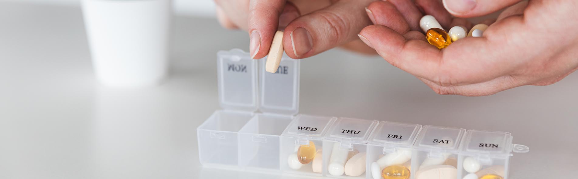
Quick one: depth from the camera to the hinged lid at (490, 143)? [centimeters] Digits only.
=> 39.1
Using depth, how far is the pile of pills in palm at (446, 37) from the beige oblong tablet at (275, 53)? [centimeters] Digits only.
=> 8.6
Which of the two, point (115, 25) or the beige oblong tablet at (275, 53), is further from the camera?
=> point (115, 25)
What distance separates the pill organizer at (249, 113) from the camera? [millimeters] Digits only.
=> 445
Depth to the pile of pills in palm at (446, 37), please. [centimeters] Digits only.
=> 42.7
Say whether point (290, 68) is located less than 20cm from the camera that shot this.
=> No
